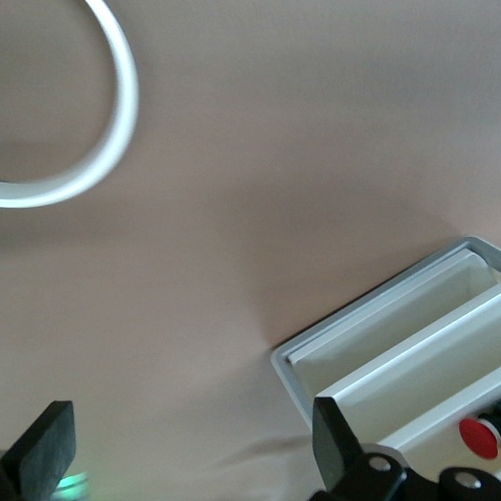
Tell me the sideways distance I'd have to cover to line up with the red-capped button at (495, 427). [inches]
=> For the red-capped button at (495, 427): 10.0 inches right.
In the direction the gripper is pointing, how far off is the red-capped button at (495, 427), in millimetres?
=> That'd be 184 millimetres.
